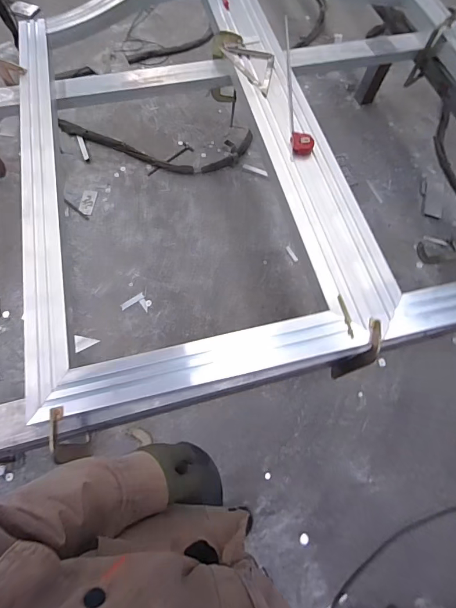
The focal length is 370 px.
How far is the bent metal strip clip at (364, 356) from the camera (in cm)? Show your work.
Opposite edges: (381, 323), (332, 378)
Physical span: about 20.4 cm
Span in pixels = sqrt((381 - 332)^2 + (378 - 323)^2) = 74 px
Distance from the camera = focal length * physical span / span in pixels = 370 * 20.4 / 74 = 102.0 cm
